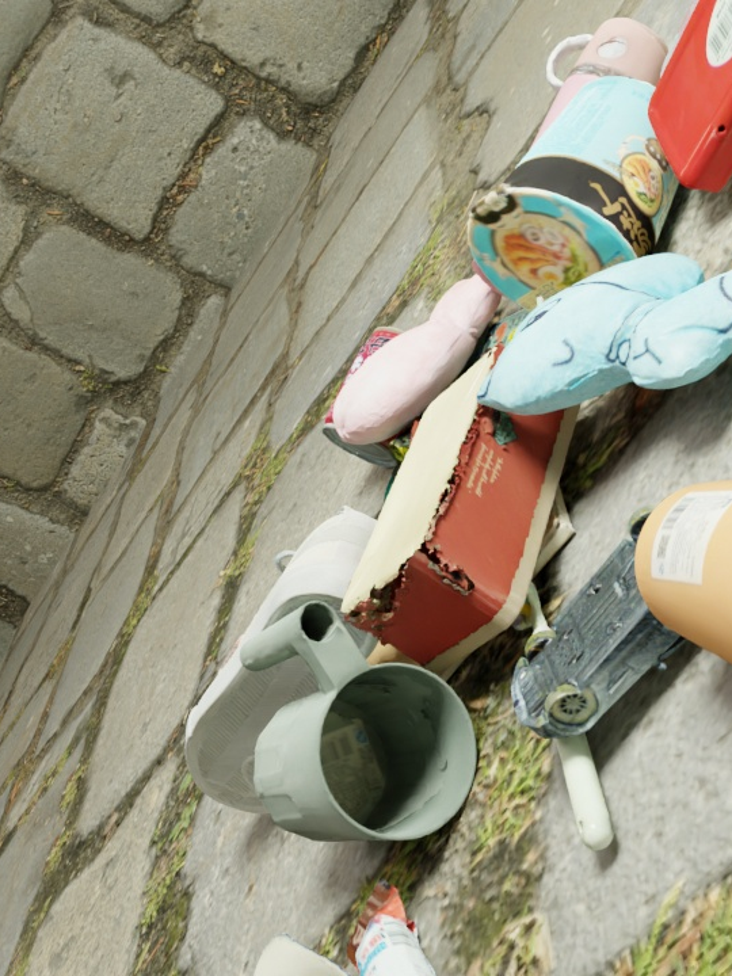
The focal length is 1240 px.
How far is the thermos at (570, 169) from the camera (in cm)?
84.5
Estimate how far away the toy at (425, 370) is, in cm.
88.4
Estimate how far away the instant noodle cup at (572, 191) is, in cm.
73.1
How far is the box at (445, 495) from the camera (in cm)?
65.9
